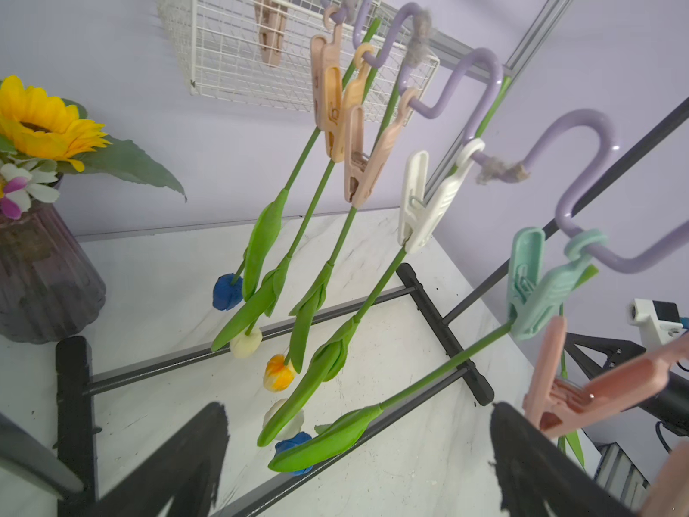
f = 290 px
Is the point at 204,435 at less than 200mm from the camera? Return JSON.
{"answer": true}

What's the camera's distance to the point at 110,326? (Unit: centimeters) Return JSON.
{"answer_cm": 40.8}

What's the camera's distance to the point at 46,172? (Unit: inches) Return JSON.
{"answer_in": 9.6}

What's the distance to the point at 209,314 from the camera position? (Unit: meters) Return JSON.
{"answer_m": 0.465}

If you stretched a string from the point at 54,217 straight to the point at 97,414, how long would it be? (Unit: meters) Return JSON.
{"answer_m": 0.209}

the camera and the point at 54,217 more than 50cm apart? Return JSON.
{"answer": false}

